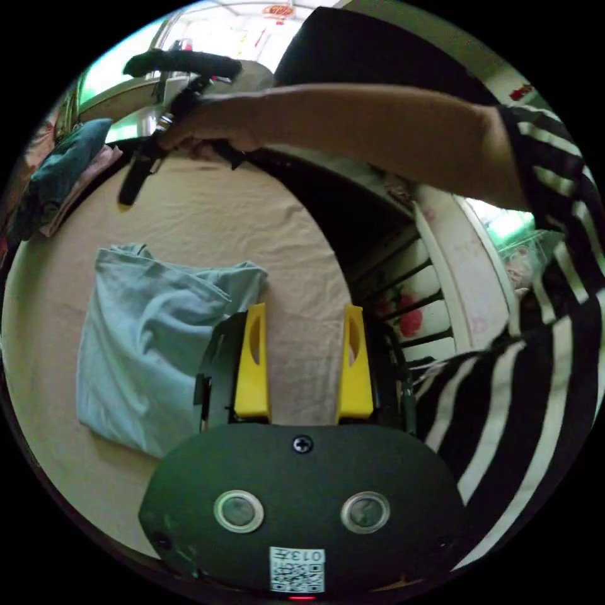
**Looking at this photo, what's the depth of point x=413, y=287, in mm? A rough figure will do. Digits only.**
663

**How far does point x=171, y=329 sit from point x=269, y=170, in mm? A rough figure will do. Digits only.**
548

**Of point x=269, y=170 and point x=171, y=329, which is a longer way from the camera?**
point x=269, y=170

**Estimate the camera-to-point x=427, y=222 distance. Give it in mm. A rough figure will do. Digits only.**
601

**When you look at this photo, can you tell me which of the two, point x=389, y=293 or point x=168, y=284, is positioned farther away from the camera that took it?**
point x=389, y=293

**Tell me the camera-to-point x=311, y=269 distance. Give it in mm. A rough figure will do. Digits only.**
379

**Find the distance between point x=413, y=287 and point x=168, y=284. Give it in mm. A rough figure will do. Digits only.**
805

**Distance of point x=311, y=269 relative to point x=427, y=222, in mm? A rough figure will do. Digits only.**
626

